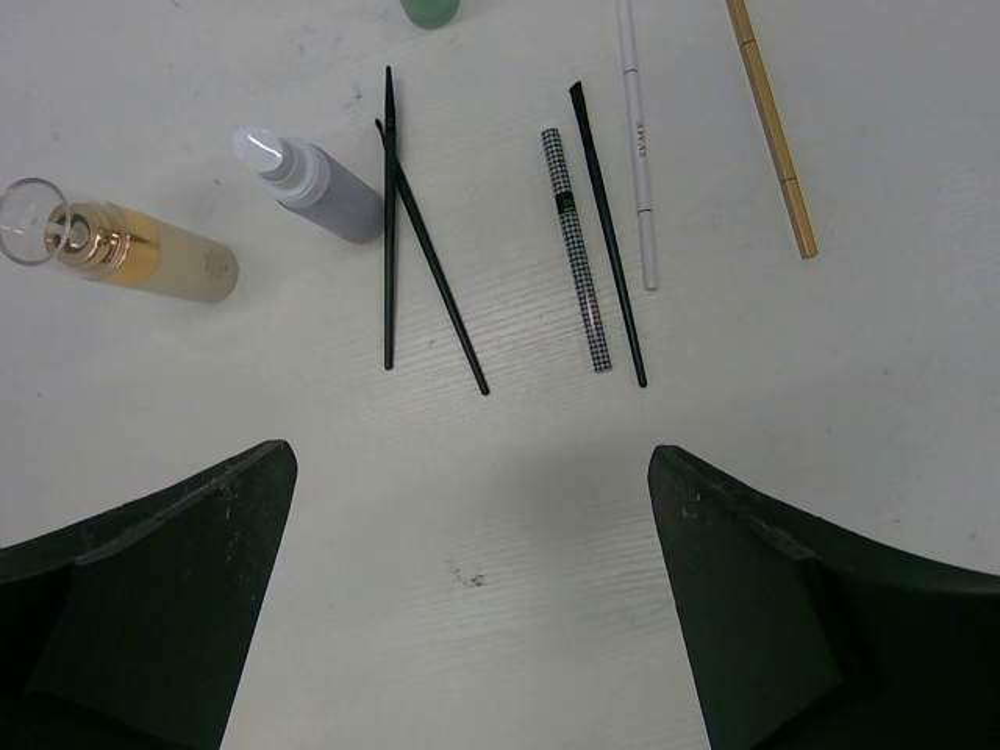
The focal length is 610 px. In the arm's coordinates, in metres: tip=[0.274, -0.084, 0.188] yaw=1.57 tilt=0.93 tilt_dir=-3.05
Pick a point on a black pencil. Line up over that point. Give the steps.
Black pencil: pixel (578, 86)
Going straight down, the gripper lands at: (523, 431)
Offset right in the picture ≈ 0.029 m
Offset up in the picture ≈ 0.180 m
Picture right, in the arm's axes = (cos(yaw), sin(yaw)) = (cos(1.57), sin(1.57)) = (0.001, 1.000)
Picture up, in the arm's axes = (-sin(yaw), cos(yaw)) = (-1.000, 0.001)
Move = offset right * picture right + offset up * picture up = 0.029 * (0.001, 1.000) + 0.180 * (-1.000, 0.001) = (-0.180, 0.029) m
Goal = tip + move = (0.274, -0.084) + (-0.180, 0.029) = (0.094, -0.055) m
Length of the move = sqrt((-0.180)^2 + 0.029^2) = 0.182 m
Lined up before moving (within 0.02 m)? 0.182 >= 0.02, so no
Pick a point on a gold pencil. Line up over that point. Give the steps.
Gold pencil: pixel (758, 85)
Going straight down, the gripper lands at: (523, 431)
Offset right in the picture ≈ 0.118 m
Offset up in the picture ≈ 0.175 m
Picture right, in the arm's axes = (cos(yaw), sin(yaw)) = (cos(1.57), sin(1.57)) = (0.001, 1.000)
Picture up, in the arm's axes = (-sin(yaw), cos(yaw)) = (-1.000, 0.001)
Move = offset right * picture right + offset up * picture up = 0.118 * (0.001, 1.000) + 0.175 * (-1.000, 0.001) = (-0.175, 0.118) m
Goal = tip + move = (0.274, -0.084) + (-0.175, 0.118) = (0.099, 0.034) m
Length of the move = sqrt((-0.175)^2 + 0.118^2) = 0.211 m
Lined up before moving (within 0.02 m)? 0.211 >= 0.02, so no
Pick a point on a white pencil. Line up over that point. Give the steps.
White pencil: pixel (627, 30)
Going straight down, the gripper lands at: (523, 431)
Offset right in the picture ≈ 0.054 m
Offset up in the picture ≈ 0.209 m
Picture right, in the arm's axes = (cos(yaw), sin(yaw)) = (cos(1.57), sin(1.57)) = (0.001, 1.000)
Picture up, in the arm's axes = (-sin(yaw), cos(yaw)) = (-1.000, 0.001)
Move = offset right * picture right + offset up * picture up = 0.054 * (0.001, 1.000) + 0.209 * (-1.000, 0.001) = (-0.209, 0.054) m
Goal = tip + move = (0.274, -0.084) + (-0.209, 0.054) = (0.065, -0.030) m
Length of the move = sqrt((-0.209)^2 + 0.054^2) = 0.216 m
Lined up before moving (within 0.02 m)? 0.216 >= 0.02, so no
